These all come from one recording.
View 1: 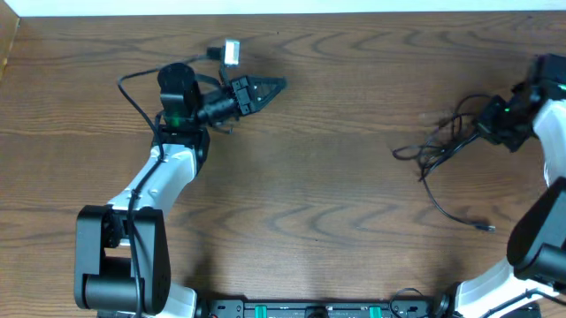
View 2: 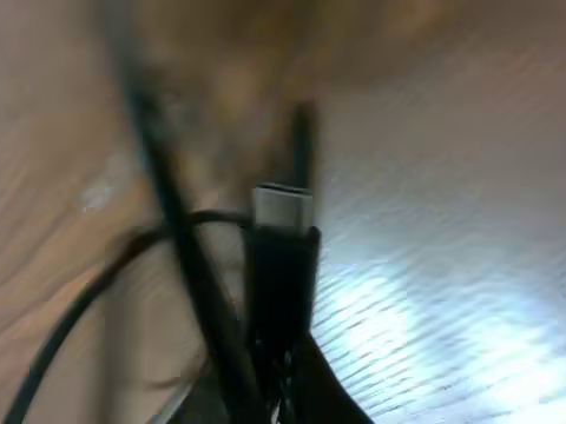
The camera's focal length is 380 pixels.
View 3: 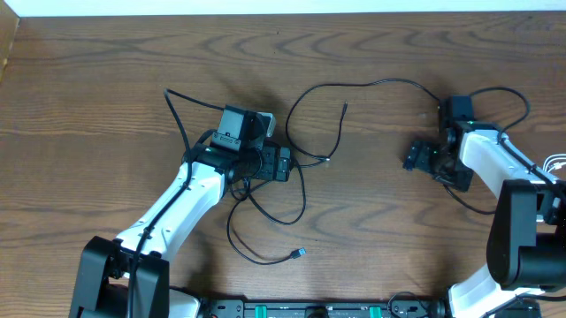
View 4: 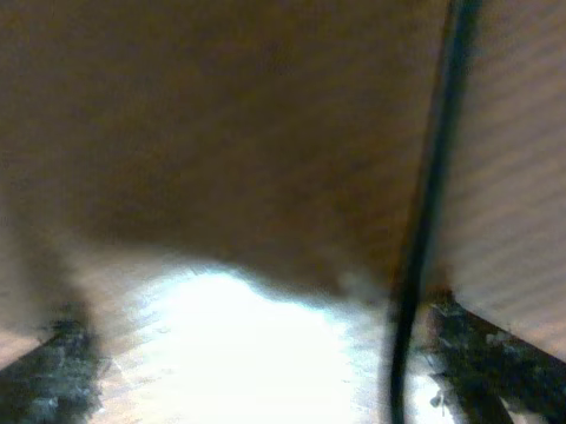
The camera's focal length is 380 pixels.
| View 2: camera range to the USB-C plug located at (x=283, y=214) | 17.8 centimeters |
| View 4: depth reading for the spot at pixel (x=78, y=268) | 8.7 centimeters |
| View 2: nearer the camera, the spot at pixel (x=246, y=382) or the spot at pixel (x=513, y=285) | the spot at pixel (x=246, y=382) |
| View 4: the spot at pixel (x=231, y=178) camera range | 8.2 centimeters |
